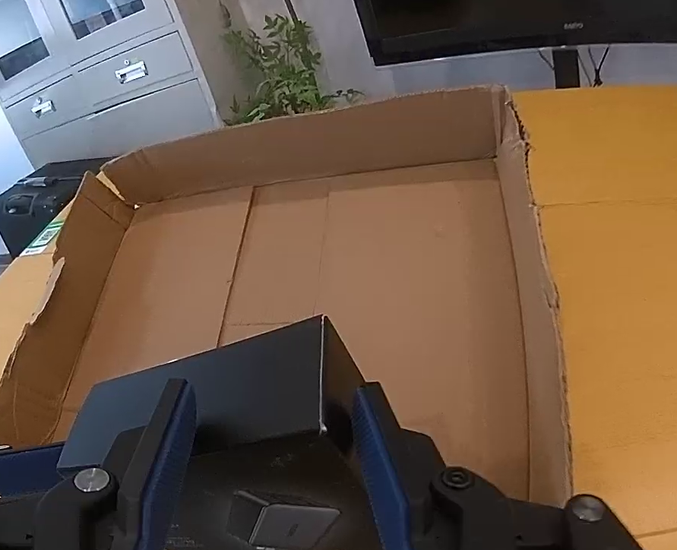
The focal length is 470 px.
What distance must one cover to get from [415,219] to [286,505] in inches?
12.01

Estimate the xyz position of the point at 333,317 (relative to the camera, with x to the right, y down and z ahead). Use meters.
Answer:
(-0.003, 0.034, 0.368)

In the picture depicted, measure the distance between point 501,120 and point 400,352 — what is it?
20.5 centimetres

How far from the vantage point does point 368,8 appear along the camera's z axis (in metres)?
0.99

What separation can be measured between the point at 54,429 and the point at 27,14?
1.25 metres

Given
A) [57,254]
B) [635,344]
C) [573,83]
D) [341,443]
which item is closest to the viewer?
[341,443]

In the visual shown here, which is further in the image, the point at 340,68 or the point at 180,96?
the point at 340,68

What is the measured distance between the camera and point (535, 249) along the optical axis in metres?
0.28

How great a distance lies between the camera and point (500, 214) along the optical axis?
0.36 metres

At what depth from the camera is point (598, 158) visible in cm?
55.3

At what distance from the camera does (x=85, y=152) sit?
126.1cm

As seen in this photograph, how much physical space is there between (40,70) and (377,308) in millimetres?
1321

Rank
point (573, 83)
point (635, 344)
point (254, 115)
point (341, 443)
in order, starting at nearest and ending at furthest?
point (341, 443) < point (635, 344) < point (573, 83) < point (254, 115)

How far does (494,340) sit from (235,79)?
114.8 cm

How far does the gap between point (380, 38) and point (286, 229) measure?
83.2 centimetres

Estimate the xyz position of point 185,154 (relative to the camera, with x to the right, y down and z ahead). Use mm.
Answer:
(-153, -122, 444)

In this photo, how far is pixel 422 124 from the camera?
0.38 metres

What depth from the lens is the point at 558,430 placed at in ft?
0.72

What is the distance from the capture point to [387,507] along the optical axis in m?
0.07

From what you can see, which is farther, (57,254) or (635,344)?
(57,254)

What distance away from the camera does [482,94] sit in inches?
13.53

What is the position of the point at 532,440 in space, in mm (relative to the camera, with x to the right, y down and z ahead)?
(127, 105, 270)
